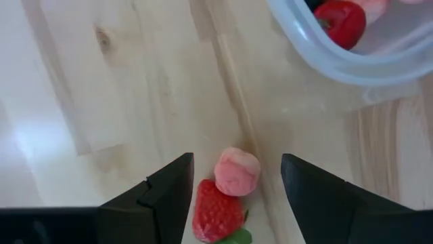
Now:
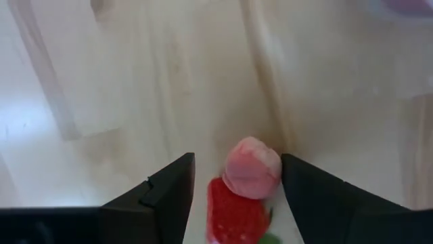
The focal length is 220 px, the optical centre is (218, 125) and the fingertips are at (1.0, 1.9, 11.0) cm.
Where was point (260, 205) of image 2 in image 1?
[237, 199]
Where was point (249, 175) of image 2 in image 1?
[234, 176]
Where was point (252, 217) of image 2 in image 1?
[231, 210]
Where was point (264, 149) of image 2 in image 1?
[246, 156]
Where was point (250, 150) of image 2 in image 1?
[235, 157]
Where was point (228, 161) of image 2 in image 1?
[217, 166]
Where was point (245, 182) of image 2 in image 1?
[231, 182]
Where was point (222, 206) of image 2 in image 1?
[208, 201]
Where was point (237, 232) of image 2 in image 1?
[219, 221]
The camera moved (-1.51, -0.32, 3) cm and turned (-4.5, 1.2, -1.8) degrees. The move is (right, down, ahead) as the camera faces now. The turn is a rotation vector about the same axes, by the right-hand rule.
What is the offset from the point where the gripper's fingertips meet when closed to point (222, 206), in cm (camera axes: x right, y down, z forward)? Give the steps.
Match in image 1: (208, 201)
Lens distortion: small
With the camera's turn undone = (208, 201) rotated by (4.5, -1.2, 1.8) degrees = (202, 182)
Shift in y = 182 − 206 = -24 px
Pixels from centre = 182 − 125 = 57 px
Depth = (focal length × move down − pixels from centre × move ahead) / shift = (220 × (-0.32) − 57 × 3) / (-24) = (-70.4 − 171) / (-24) = -241.4 / (-24) = 10.1 cm
Right of the camera = (x − centre x) × depth / focal length = (222 − 218) × 10.1 / 220 = 0.2 cm
Down from the camera = (y − centre y) × depth / focal length = (206 − 125) × 10.1 / 220 = 3.7 cm
From the fingertips = (right, down, depth) − fingertips = (0.2, 3.7, 10.1) − (1.0, 1.9, 11.0) = (-0.8, 1.8, -0.9) cm
Is that point where the fingertips would close? maybe
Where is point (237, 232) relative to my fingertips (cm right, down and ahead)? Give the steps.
Match in image 1: (219, 221)
Lens distortion: small
With the camera's turn undone = (219, 221) rotated by (4.5, -1.2, 1.8) degrees = (212, 201)
Shift in y = 201 − 232 = -31 px
Pixels from centre = 201 − 125 = 76 px
Depth = (focal length × move down − pixels from centre × move ahead) / shift = (220 × (-0.32) − 76 × 3) / (-31) = (-70.4 − 228) / (-31) = -298.4 / (-31) = 9.6 cm
Right of the camera = (x − centre x) × depth / focal length = (237 − 218) × 9.6 / 220 = 0.8 cm
Down from the camera = (y − centre y) × depth / focal length = (232 − 125) × 9.6 / 220 = 4.7 cm
From the fingertips = (right, down, depth) − fingertips = (0.8, 4.7, 9.6) − (1.0, 1.9, 11.0) = (-0.2, 2.8, -1.4) cm
Is that point where the fingertips would close? no
